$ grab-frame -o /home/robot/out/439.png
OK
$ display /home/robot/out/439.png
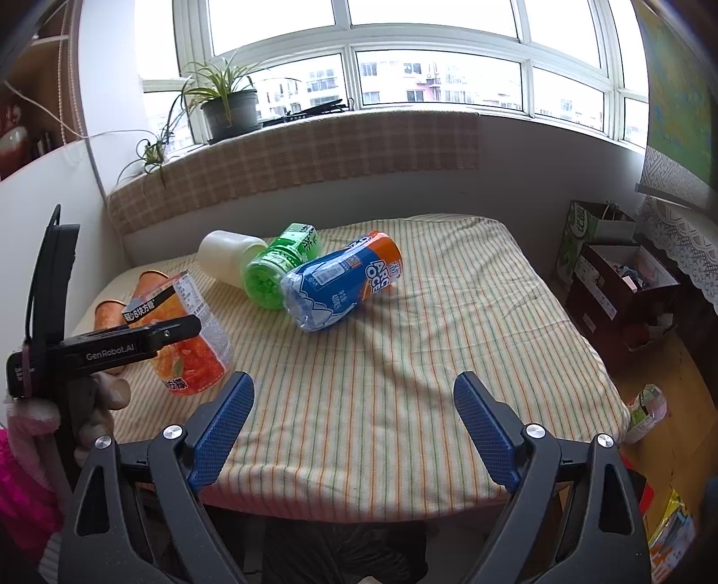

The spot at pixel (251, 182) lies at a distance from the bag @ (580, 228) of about 788 mm.
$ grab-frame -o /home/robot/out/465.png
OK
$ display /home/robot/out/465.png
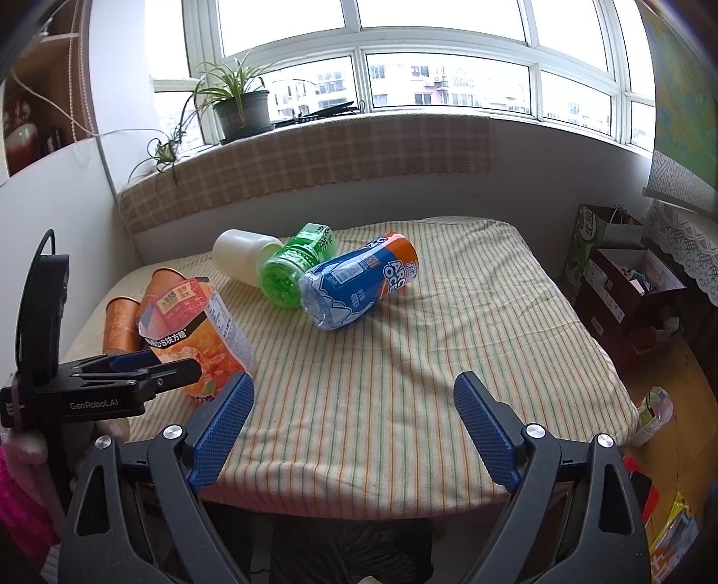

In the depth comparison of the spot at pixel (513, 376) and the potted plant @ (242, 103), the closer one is the spot at pixel (513, 376).
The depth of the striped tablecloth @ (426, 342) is 257 mm.
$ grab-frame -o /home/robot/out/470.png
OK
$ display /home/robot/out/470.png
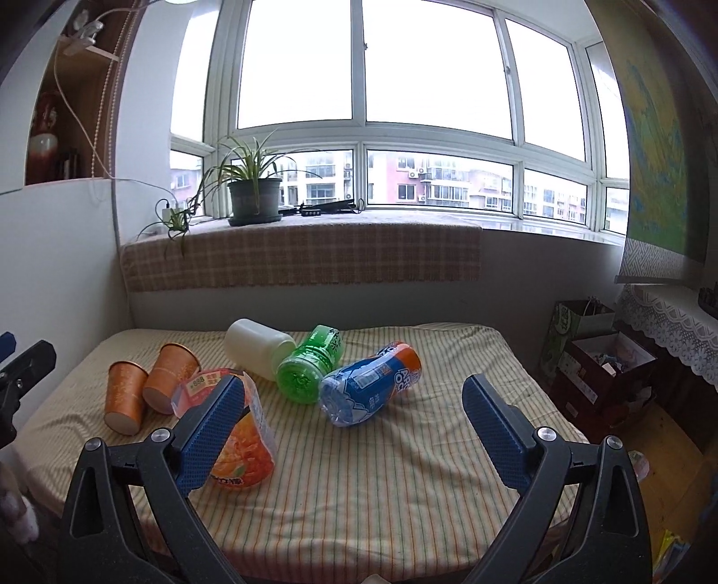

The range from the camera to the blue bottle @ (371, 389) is 284 mm.
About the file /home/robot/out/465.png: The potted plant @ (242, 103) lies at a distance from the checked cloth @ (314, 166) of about 270 mm.
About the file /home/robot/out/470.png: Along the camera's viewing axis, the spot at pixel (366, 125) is 1146 mm out.
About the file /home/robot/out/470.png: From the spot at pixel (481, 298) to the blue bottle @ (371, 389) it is 470 mm.
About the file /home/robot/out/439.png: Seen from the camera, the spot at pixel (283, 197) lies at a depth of 540 mm.
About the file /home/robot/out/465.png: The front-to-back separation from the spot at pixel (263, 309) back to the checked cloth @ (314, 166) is 176 mm.
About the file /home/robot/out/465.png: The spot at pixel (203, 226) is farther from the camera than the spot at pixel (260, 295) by 223 mm.
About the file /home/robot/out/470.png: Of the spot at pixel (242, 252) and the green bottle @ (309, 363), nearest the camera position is the green bottle @ (309, 363).
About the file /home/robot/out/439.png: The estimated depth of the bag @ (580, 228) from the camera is 508 mm.
